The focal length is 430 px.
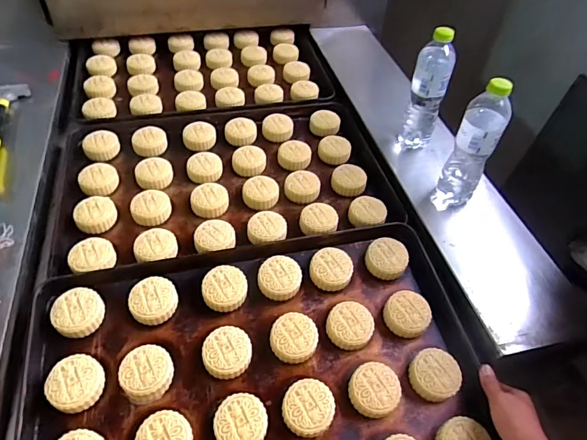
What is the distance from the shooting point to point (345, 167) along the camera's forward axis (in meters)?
0.842

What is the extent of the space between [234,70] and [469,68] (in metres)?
0.988

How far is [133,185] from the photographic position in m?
0.822

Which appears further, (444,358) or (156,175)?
(156,175)

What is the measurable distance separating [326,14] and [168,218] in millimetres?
760

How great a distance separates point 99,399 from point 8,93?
2.335 ft

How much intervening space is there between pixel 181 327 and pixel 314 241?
0.242 metres

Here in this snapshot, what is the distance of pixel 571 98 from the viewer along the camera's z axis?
3.941 feet

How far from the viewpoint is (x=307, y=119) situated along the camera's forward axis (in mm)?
963

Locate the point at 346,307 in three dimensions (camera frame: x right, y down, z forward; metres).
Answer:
(0.078, 0.130, 0.633)

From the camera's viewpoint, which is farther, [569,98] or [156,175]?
[569,98]

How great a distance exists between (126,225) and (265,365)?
13.92 inches

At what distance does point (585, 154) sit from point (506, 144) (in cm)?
31.9

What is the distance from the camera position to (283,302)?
2.160 ft

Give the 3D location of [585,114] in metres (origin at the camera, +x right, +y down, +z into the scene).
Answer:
(0.787, -0.285, 1.151)

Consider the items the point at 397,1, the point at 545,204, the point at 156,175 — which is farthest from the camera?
the point at 397,1

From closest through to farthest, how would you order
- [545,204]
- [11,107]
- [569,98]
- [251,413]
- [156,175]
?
[251,413] → [156,175] → [11,107] → [569,98] → [545,204]

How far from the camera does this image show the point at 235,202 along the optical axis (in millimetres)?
807

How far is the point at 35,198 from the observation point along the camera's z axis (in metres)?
0.749

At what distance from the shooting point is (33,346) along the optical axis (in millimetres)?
580

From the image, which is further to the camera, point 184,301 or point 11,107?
point 11,107

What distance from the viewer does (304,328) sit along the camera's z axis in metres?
0.606

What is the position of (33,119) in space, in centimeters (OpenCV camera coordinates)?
(-53.7, -20.9, 88.4)
